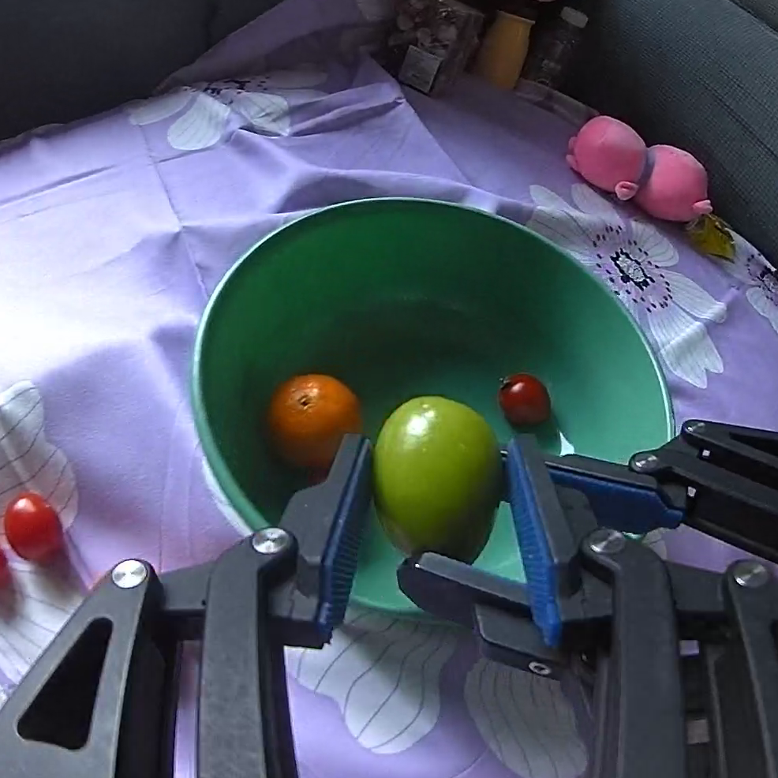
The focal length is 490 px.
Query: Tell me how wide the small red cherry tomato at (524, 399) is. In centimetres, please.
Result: Around 2.8 centimetres.
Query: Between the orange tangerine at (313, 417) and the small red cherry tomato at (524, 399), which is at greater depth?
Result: The small red cherry tomato.
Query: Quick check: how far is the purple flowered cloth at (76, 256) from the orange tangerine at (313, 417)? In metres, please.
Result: Around 0.219 metres.
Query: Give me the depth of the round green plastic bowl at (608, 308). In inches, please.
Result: Around 9.9 inches.
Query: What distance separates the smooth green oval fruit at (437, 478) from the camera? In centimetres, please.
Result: Around 10.4 centimetres.
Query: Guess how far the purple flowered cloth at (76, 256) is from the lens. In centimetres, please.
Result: Around 25.4 centimetres.
